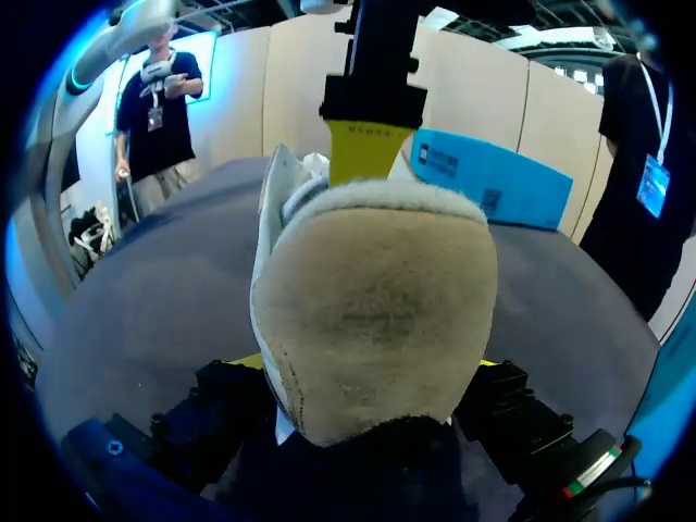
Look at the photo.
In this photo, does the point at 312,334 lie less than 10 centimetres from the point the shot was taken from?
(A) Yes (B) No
A
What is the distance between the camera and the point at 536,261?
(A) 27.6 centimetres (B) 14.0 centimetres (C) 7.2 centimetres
A
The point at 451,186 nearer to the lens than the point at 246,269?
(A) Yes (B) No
B
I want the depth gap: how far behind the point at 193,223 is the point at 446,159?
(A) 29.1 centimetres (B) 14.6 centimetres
B
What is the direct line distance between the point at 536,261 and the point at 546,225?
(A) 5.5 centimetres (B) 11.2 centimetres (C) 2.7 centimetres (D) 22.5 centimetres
D
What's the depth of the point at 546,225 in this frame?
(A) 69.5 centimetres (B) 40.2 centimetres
B
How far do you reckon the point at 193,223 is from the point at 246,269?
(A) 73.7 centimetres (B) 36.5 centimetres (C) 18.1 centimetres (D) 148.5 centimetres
C
